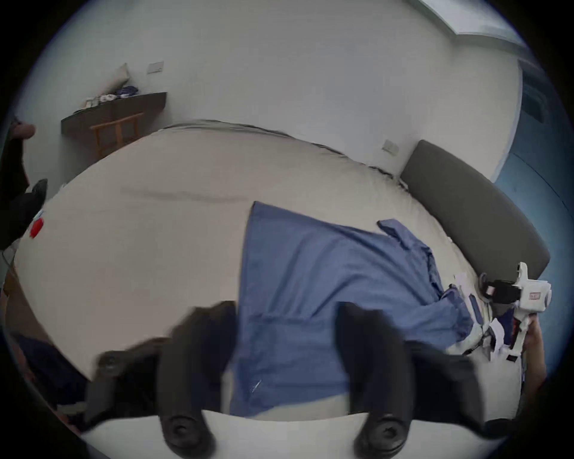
Question: hey which is further back, the surface at (326,212) or the surface at (301,84)
A. the surface at (326,212) B. the surface at (301,84)
Answer: B. the surface at (301,84)

Question: Could you check if the surface at (203,281) is closer to the camera than 0.6 m?
A. Yes B. No
Answer: A. Yes

Question: Now find how far the surface at (301,84) is from the surface at (417,325).
A. 1.483 m B. 2.940 m
Answer: A. 1.483 m

Question: How far back is the surface at (192,170) relative to the surface at (151,248), as seen by the camera?
A. 0.056 m B. 0.111 m C. 0.220 m
Answer: C. 0.220 m

Question: Depth reading at the surface at (342,232)?
A. 0.864 m B. 0.436 m
Answer: B. 0.436 m

Question: Please tell me the depth of the surface at (417,325) as seen from the camera.
A. 0.268 m B. 0.146 m C. 0.491 m
Answer: A. 0.268 m

